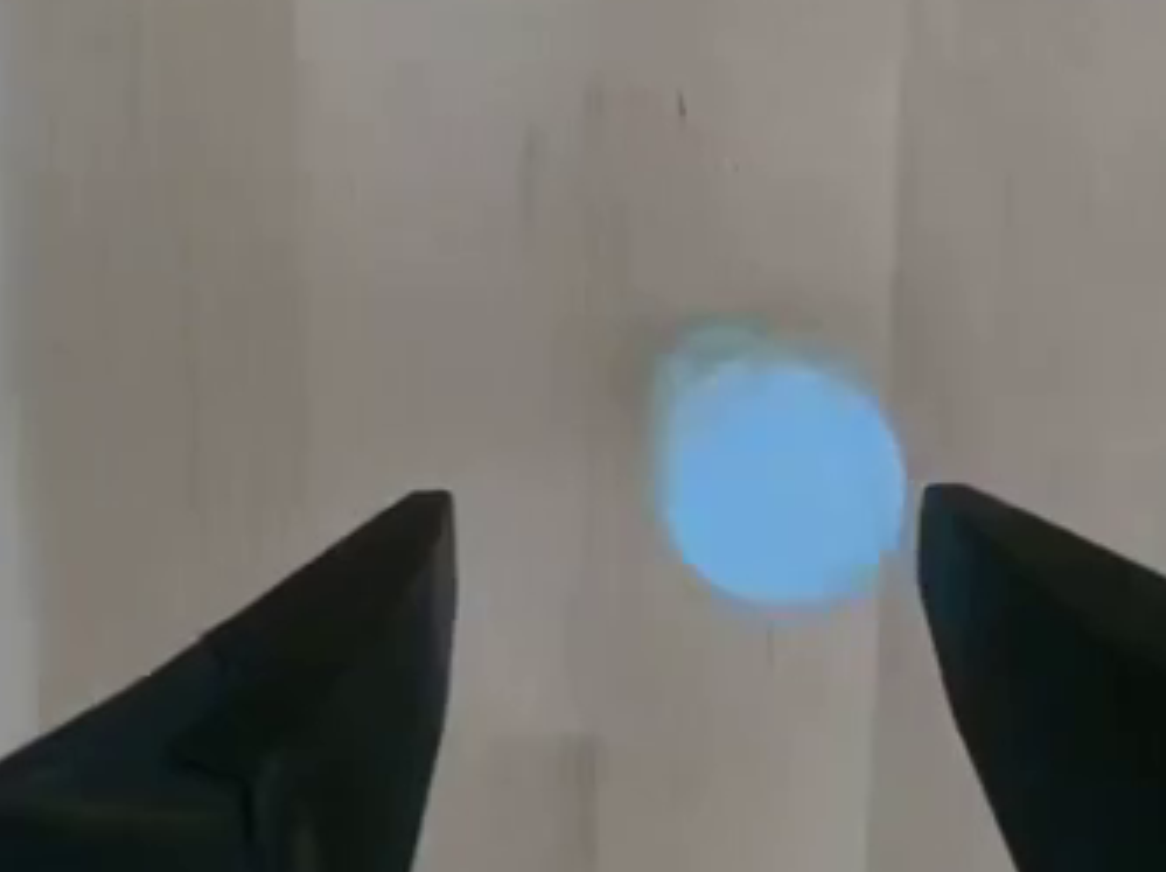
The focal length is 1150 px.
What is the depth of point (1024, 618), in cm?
9.0
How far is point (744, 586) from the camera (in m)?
0.129
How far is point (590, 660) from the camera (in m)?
0.196
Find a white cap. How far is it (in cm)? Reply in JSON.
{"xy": [782, 481], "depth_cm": 12.8}
